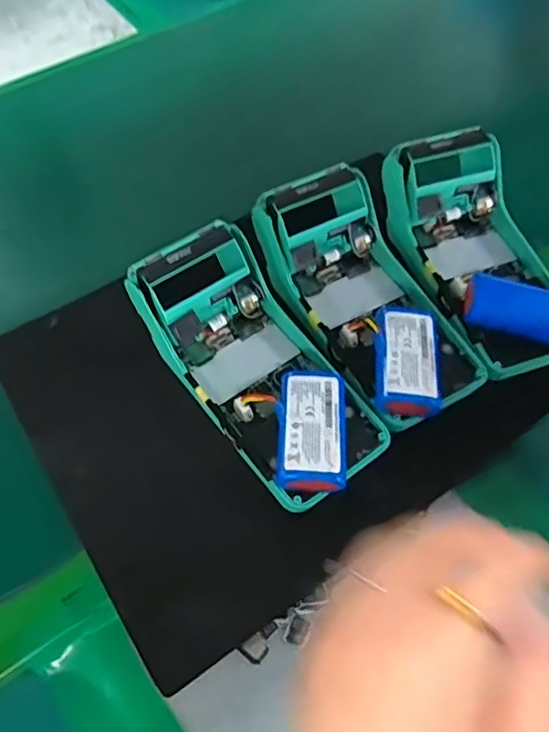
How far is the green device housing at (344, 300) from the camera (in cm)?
35.5
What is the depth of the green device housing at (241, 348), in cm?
33.1
